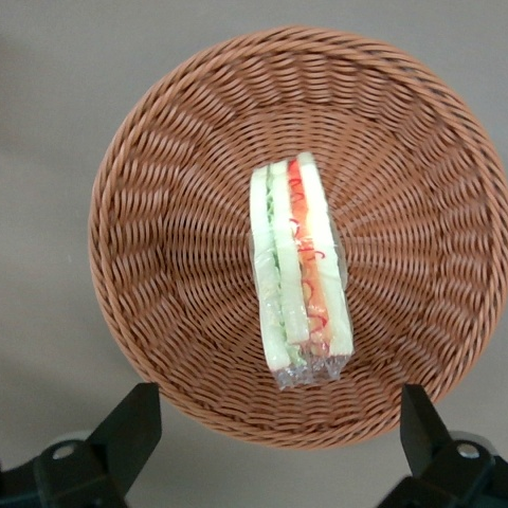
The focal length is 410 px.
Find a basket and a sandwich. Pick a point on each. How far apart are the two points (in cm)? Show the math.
Basket: at (174, 159), depth ≈ 30.2 cm
Sandwich: at (297, 265), depth ≈ 23.9 cm
Gap in the image plane ≈ 12.1 cm
Depth gap = 30.2 - 23.9 = 6.3 cm
Total distance = √(gap in the image plane² + depth gap²) = √(12.1² + 6.3²) = 13.6 cm
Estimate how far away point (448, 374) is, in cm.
28.9
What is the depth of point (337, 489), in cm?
37.4
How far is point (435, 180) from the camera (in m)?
0.31
